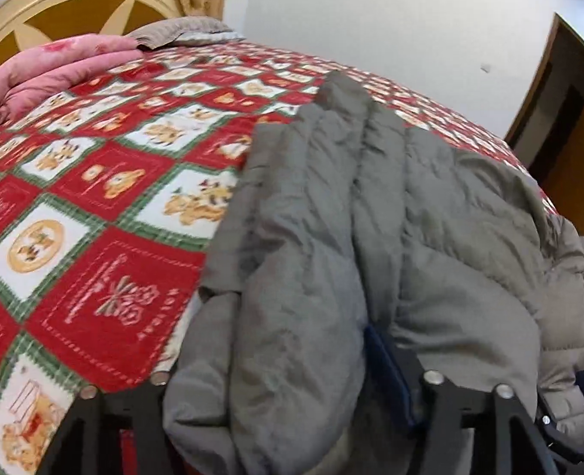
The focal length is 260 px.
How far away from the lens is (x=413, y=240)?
5.34 inches

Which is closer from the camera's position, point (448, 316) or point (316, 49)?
point (448, 316)

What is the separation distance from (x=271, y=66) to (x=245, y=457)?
0.770 meters

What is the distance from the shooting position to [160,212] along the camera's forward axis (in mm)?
172

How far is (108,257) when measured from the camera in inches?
5.26

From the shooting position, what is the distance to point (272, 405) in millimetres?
64

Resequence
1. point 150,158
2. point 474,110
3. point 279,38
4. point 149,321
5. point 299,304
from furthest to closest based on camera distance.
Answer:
point 279,38
point 474,110
point 150,158
point 149,321
point 299,304

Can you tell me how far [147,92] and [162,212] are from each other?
0.341 metres

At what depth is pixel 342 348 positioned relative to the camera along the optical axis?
86mm

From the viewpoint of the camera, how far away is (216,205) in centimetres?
18.5

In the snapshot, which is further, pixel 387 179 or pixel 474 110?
pixel 474 110

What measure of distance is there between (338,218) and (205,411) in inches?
3.70

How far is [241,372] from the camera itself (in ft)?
0.244

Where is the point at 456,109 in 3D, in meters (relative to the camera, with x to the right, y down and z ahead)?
(1.352, -1.099, 1.691)

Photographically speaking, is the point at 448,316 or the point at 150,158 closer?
the point at 448,316

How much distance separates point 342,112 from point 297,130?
4.4cm

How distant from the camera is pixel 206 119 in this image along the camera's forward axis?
0.980 ft

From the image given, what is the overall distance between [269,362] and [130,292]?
0.095 meters

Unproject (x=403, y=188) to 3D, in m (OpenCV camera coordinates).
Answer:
(0.069, -0.031, 0.152)

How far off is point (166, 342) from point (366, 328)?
93mm

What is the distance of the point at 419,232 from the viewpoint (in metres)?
0.139

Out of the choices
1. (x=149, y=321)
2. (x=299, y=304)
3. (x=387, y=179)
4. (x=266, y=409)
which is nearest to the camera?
(x=266, y=409)

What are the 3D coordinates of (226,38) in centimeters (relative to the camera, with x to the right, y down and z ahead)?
(-34.5, -107.9, 108.2)
